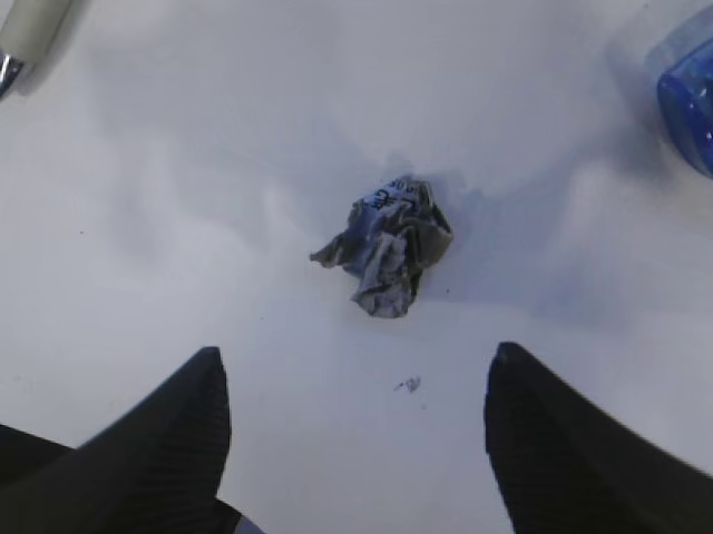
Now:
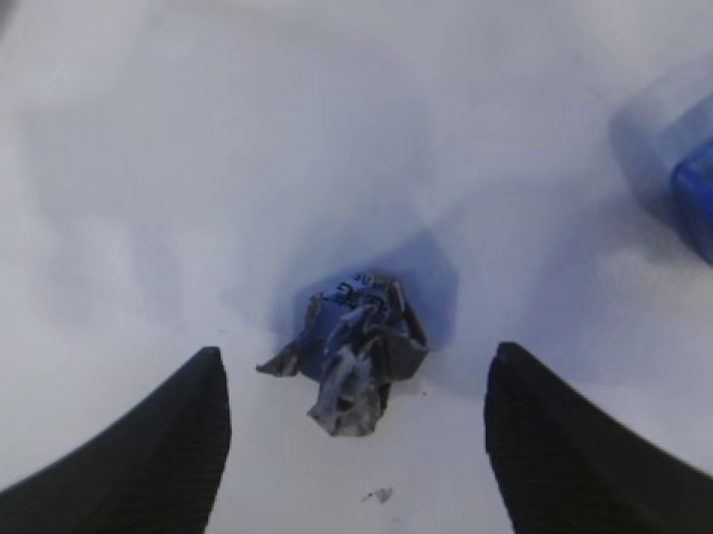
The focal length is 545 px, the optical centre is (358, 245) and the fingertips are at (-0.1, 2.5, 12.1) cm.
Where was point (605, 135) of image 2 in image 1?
[601, 57]
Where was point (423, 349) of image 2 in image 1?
[449, 236]
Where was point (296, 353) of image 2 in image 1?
[342, 245]
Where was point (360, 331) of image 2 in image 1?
[396, 222]
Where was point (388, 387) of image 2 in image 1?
[418, 277]
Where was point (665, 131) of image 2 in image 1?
[653, 53]
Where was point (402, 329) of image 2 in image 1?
[431, 221]
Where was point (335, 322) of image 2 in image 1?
[375, 217]
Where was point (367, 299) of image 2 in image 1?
[402, 200]
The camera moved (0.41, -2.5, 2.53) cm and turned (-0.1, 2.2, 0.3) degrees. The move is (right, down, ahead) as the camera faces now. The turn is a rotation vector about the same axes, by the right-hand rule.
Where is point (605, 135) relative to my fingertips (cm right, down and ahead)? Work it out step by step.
Match in image 1: (601, 57)
Lens distortion: small
With the camera's turn undone = (601, 57) rotated by (0.1, -2.2, -0.3) degrees = (575, 58)
Disparity in y = 58 - 135 = -77 px
Pixels from centre = 58 - 245 = -187 px
Depth = (focal length * move down - pixels from centre * move ahead) / disparity = (545 * (-2.5) - (-187) * 2.53) / (-77) = (-1362.5 - (-473.11)) / (-77) = -889.39 / (-77) = 11.6 cm
Right of the camera = (x - centre x) * depth / focal length = (605 - 358) * 11.6 / 545 = 5.3 cm
Down from the camera = (y - centre y) * depth / focal length = (135 - 245) * 11.6 / 545 = -2.3 cm
Offset = (right, down, depth) - fingertips = (5.3, -2.3, 11.6) - (-0.1, 2.5, 12.1) = (5.4, -4.8, -0.5) cm
Between the fingers? no
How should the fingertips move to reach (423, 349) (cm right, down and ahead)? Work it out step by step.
Match in image 1: (449, 236)
Lens distortion: small
With the camera's turn undone = (449, 236) rotated by (0.1, -2.2, -0.3) degrees = (428, 235)
Disparity in y = 235 - 349 = -114 px
Pixels from centre = 235 - 245 = -10 px
Depth = (focal length * move down - pixels from centre * move ahead) / disparity = (545 * (-2.5) - (-10) * 2.53) / (-114) = (-1362.5 - (-25.3)) / (-114) = -1337.2 / (-114) = 11.7 cm
Right of the camera = (x - centre x) * depth / focal length = (423 - 358) * 11.7 / 545 = 1.4 cm
Down from the camera = (y - centre y) * depth / focal length = (349 - 245) * 11.7 / 545 = 2.2 cm
Offset = (right, down, depth) - fingertips = (1.4, 2.2, 11.7) - (-0.1, 2.5, 12.1) = (1.5, -0.3, -0.4) cm
Between the fingers? yes
